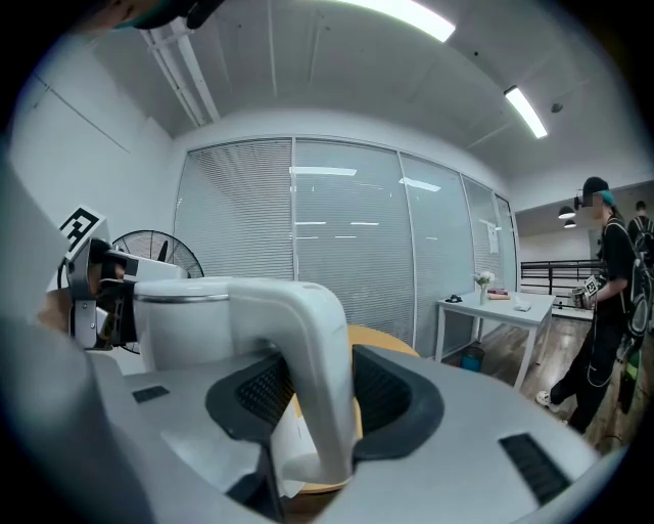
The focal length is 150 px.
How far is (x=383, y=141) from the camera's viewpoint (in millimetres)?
1290

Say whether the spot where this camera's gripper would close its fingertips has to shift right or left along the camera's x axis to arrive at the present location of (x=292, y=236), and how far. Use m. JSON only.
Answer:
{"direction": "left", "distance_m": 0.253}

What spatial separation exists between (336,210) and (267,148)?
0.818m

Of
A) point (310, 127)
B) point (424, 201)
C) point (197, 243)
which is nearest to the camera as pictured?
point (197, 243)

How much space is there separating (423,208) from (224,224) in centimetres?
180.2

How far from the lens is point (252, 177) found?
1.073 meters

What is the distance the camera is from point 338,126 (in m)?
1.203

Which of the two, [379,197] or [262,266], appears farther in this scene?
[379,197]

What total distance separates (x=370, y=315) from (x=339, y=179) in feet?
3.871

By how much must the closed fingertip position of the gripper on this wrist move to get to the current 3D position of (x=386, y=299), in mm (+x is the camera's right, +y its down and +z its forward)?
(520, 237, 1160)

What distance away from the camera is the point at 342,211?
1207 mm

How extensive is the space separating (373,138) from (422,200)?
800 mm

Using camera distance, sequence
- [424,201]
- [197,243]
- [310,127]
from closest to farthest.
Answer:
[197,243] < [310,127] < [424,201]

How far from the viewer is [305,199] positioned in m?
1.157

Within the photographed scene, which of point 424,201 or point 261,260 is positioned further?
point 424,201

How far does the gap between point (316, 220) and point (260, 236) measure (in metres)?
0.445

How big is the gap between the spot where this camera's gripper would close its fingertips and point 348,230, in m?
1.170

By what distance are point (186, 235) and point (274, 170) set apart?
0.890m

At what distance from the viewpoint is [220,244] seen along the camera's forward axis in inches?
40.57

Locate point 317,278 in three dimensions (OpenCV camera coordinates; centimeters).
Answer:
(-7.6, 10.1, 117.1)

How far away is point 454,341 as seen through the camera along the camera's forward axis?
1379 mm

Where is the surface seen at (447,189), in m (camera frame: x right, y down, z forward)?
(1.396, -0.885, 1.425)

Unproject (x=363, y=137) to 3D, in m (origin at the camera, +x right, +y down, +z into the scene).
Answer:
(0.356, -1.265, 1.247)

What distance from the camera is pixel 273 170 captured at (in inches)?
43.37

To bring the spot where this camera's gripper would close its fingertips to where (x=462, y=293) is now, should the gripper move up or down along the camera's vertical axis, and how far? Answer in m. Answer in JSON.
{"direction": "down", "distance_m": 0.264}

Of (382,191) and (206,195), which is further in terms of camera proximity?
(382,191)

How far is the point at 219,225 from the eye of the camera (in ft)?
3.372
